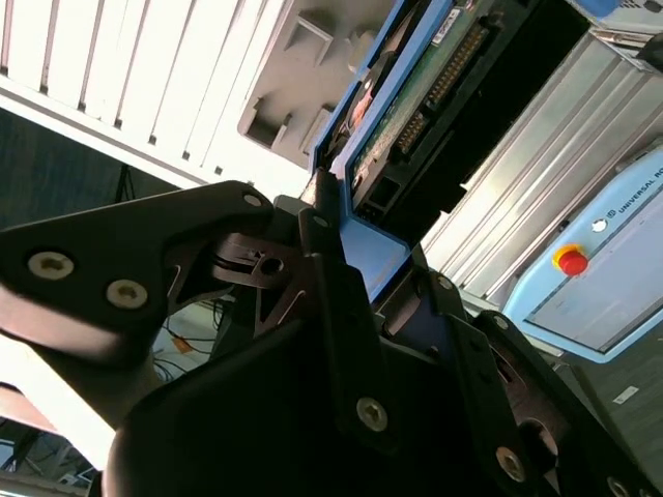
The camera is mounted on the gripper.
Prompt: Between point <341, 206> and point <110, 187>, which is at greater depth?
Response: It would be point <110, 187>.

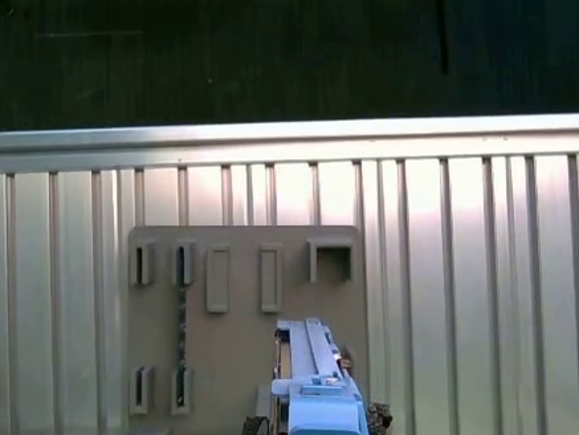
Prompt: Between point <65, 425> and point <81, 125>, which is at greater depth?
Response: It would be point <81, 125>.

